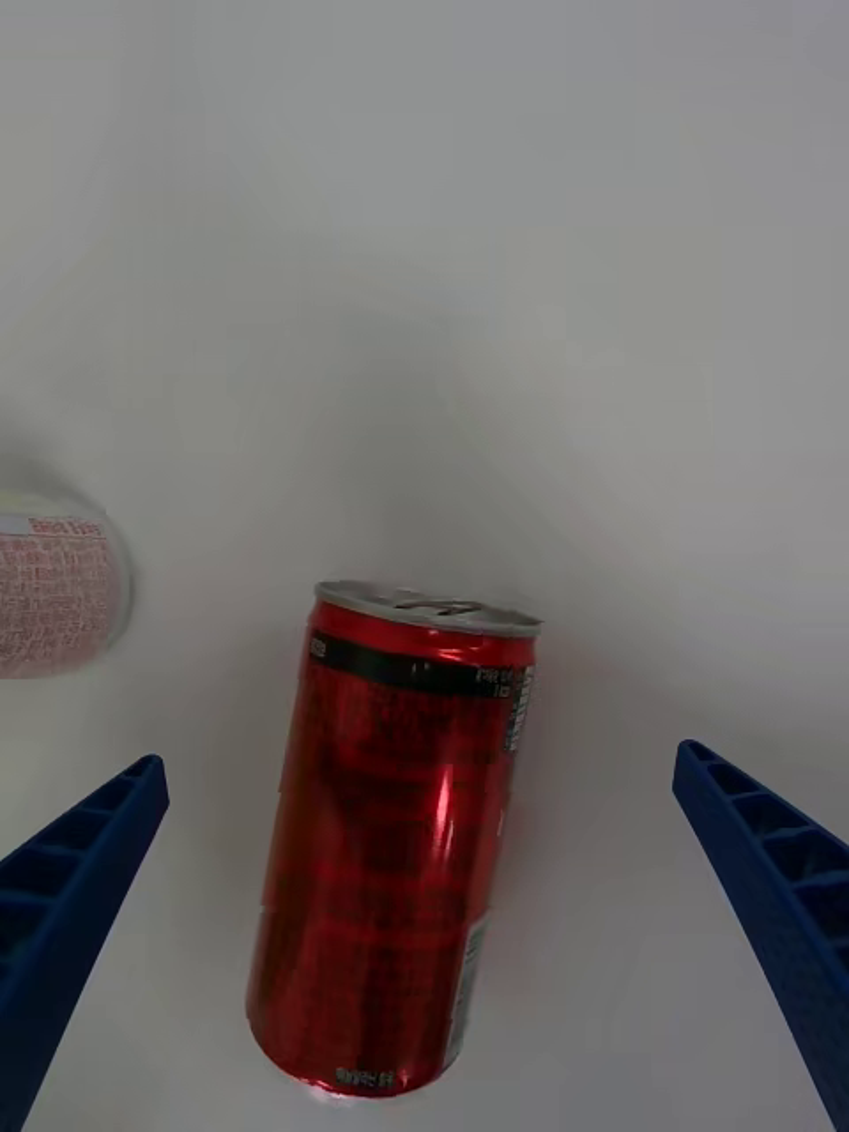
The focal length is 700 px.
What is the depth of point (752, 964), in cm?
17.2
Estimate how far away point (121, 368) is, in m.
0.205
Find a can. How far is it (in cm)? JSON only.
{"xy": [404, 851], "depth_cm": 13.8}
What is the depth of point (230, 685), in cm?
20.0
